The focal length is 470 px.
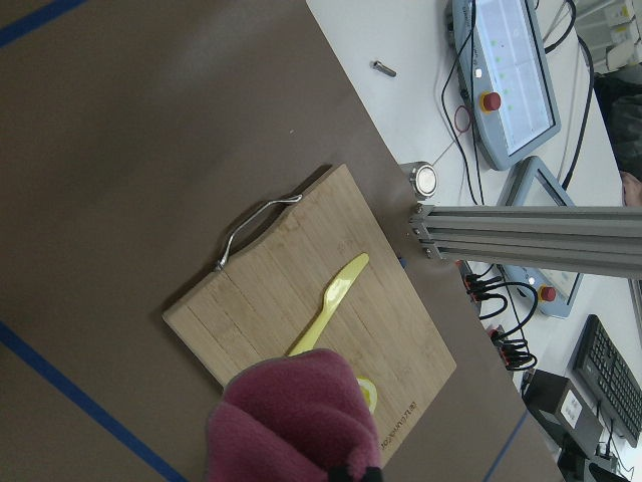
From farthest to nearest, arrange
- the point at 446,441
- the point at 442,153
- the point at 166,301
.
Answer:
the point at 442,153
the point at 446,441
the point at 166,301

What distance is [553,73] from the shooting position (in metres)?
0.942

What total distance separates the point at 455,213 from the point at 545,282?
1.592 ft

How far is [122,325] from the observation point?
1.272 ft

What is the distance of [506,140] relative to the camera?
0.812m

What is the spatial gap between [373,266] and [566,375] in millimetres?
764

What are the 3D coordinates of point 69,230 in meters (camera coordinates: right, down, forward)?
(-0.195, -0.010, 0.361)

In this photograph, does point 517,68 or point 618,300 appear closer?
point 517,68

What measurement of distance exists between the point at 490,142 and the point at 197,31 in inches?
21.45

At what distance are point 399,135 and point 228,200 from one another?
360 mm

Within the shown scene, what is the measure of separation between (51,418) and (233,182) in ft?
0.798

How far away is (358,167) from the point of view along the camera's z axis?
1.719 feet

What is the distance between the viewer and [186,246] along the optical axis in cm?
41.5

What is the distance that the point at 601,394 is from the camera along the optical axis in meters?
1.093

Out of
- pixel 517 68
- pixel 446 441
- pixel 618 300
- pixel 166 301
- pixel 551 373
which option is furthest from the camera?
pixel 618 300

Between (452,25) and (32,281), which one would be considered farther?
(452,25)

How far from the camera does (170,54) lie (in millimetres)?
397

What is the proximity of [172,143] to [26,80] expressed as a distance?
0.112 metres

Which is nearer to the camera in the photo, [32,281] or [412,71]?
[32,281]

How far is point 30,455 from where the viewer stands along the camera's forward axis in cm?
35.4

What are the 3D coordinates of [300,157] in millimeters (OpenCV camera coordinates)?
(-22, -89, 479)

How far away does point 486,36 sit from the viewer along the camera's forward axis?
0.769 meters

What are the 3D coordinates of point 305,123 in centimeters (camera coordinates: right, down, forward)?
(-1.7, -12.4, 48.1)
